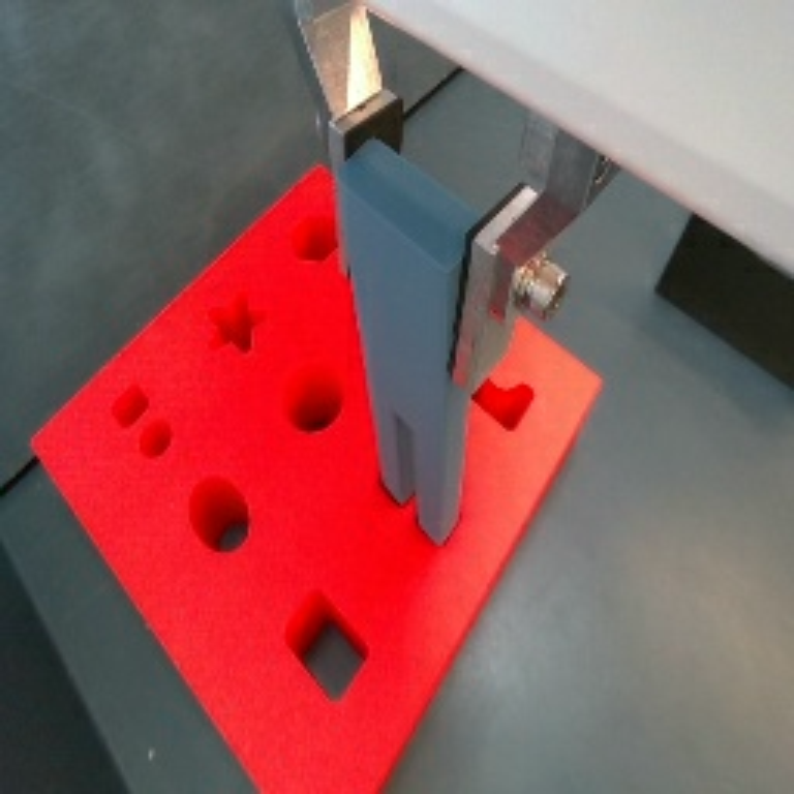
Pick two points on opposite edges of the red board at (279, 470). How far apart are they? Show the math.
Physical size ≈ 22.7 cm
Edge pixels: (122, 353), (473, 614)
Size in the image = √((473 - 122)² + (614 - 353)²) = 437 px
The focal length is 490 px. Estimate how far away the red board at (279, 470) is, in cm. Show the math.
Depth = focal length × physical size / size in the image = 490 × 22.7 / 437 = 25.5 cm
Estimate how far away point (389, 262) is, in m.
0.13
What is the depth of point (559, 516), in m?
0.29
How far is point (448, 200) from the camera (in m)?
0.12
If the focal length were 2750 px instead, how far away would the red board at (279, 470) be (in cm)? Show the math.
Depth = focal length × physical size / size in the image = 2750 × 22.7 / 437 = 142.8 cm
